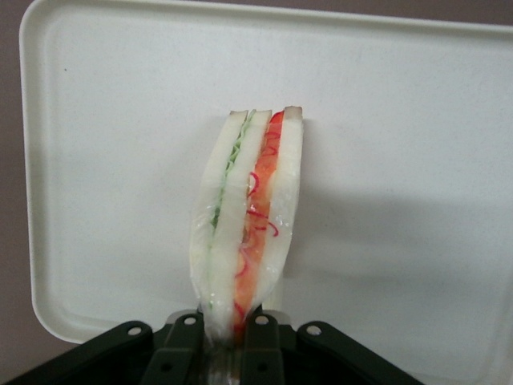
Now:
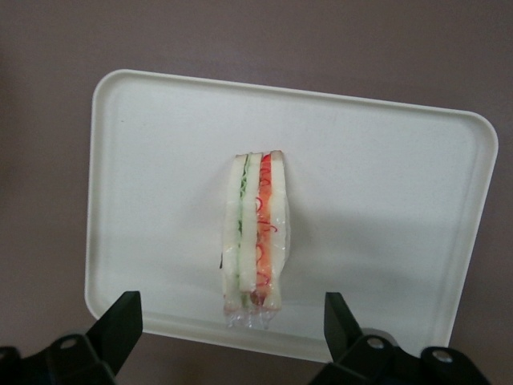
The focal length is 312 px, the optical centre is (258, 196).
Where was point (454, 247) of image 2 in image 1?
out of view
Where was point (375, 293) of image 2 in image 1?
[414, 300]
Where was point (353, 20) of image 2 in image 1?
out of view
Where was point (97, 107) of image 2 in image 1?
[27, 48]
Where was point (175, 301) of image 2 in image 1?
[148, 309]
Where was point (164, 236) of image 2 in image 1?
[129, 225]
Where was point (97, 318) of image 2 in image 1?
[52, 333]
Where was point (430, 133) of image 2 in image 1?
[503, 71]
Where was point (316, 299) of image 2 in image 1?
[332, 307]
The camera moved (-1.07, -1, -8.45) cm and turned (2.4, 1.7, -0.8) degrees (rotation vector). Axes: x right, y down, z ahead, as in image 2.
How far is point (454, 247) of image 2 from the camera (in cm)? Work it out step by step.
Same point in image 1: out of view, so can't triangulate
Estimated depth ≈ 30.3 cm
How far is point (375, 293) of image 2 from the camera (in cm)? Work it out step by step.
Same point in image 1: (414, 300)
Lens distortion: small
Corrected for the turn = (414, 300) rotated by (-2.4, -1.7, 0.8) degrees = (403, 315)
Parallax in x = 403 - 375 = 28 px
Pixels from centre = 403 - 258 = 145 px
Depth = (focal length * move right - pixels from centre * move ahead) / parallax = (312 * (-1.07) - 145 * (-8.45)) / 28 = (-333.84 - (-1225.25)) / 28 = 891.41 / 28 = 31.8 cm
